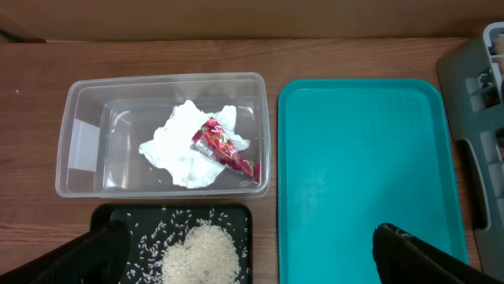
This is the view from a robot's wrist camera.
Are the jaws nearer the teal tray at pixel [366, 174] or the red wrapper at pixel [213, 144]? red wrapper
